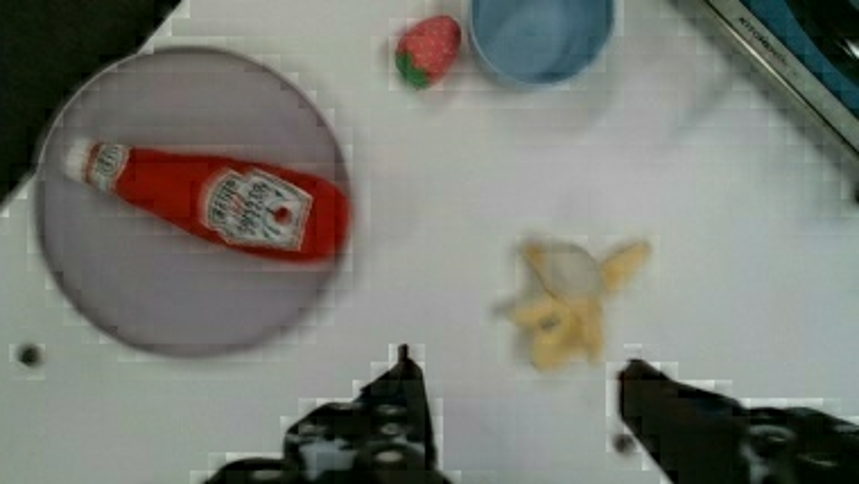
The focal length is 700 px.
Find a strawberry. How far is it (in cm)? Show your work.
Location: (426, 53)
Endpoints: (410, 30), (448, 68)
Size in the image = √((448 - 410)² + (68 - 30)²) = 54 px
True size ≈ 4.3 cm
Depth = focal length × true size / size in the image = 700 × 4.3 / 54 = 55.7 cm
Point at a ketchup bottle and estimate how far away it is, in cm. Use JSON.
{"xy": [215, 206], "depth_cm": 53.0}
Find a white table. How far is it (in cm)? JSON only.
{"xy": [240, 442], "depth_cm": 56.1}
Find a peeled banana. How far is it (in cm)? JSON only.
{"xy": [573, 297], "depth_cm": 56.3}
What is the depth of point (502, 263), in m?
0.564
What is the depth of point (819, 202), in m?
0.565
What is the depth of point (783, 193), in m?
0.565
